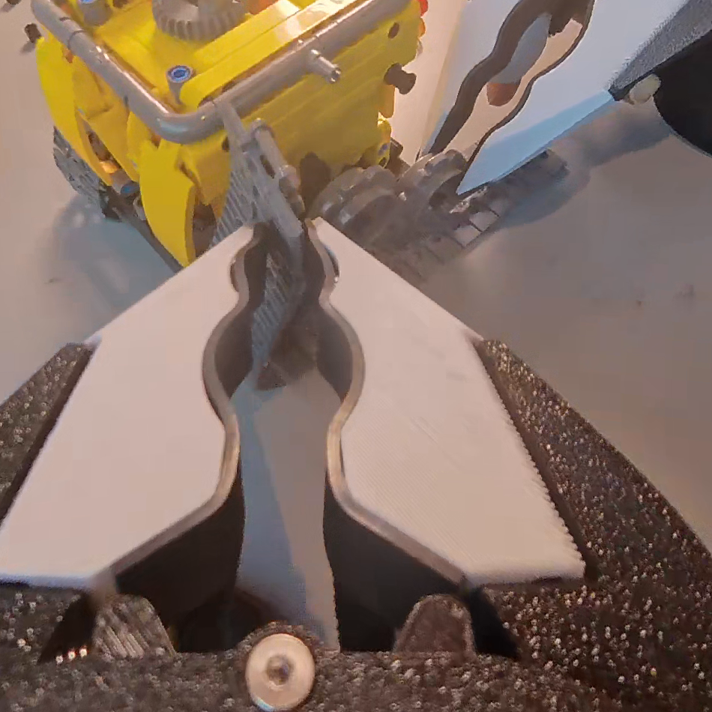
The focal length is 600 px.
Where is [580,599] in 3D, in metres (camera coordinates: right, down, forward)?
(0.022, 0.024, 0.068)

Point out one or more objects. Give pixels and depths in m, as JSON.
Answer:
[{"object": "yellow brick vehicle", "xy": [225, 68], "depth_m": 0.149}, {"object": "counter", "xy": [668, 350], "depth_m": 0.257}]

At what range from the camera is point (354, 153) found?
20.6 cm

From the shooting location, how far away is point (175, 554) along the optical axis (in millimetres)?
68

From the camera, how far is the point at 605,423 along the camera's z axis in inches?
9.60

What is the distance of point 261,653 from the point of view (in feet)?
0.185

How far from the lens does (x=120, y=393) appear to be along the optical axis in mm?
85

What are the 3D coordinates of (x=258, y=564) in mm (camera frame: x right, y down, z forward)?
(-36, 72, 220)

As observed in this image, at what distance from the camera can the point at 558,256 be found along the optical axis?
272 mm

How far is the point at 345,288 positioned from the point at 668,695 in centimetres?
7.1

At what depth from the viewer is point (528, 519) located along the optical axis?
0.244 feet

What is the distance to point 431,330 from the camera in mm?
101
